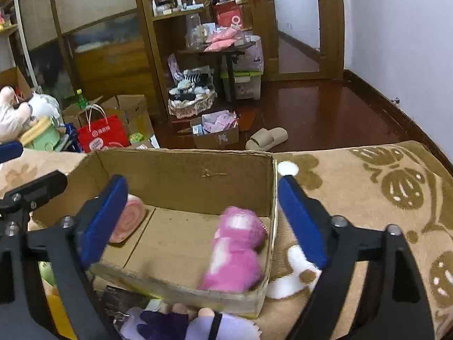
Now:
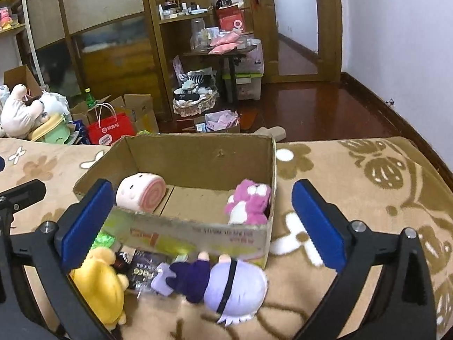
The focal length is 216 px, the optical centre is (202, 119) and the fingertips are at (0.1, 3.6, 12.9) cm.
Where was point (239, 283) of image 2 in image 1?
out of view
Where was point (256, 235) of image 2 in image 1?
[246, 302]
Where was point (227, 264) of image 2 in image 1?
[209, 320]
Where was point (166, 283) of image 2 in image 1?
[137, 331]
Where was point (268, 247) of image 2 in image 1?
[264, 292]
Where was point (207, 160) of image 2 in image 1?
[194, 180]
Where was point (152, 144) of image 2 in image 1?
[128, 159]
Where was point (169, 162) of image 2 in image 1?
[149, 180]
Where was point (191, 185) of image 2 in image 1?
[176, 206]
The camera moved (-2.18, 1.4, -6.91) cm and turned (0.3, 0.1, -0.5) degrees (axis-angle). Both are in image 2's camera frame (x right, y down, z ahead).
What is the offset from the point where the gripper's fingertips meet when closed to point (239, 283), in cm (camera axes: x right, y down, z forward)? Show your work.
Same point in image 1: out of view, so can't triangulate
Depth by eye ≈ 16.3 cm
Right of the camera ≈ 3.5 cm
Down from the camera ≈ 15.9 cm
Offset = (right, down, depth) - fingertips = (3.5, 15.9, 16.3) - (0.1, 3.6, 12.9) = (3.4, 12.3, 3.4) cm
Between the fingers? no
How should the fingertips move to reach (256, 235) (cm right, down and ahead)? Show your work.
Same point in image 1: (246, 302)
Lens distortion: too large to triangulate
Depth by eye ≈ 16.5 cm
Right of the camera ≈ 4.6 cm
Down from the camera ≈ 10.1 cm
Offset = (right, down, depth) - fingertips = (4.6, 10.1, 16.5) - (0.1, 3.6, 12.9) = (4.5, 6.5, 3.6) cm
Between the fingers? no
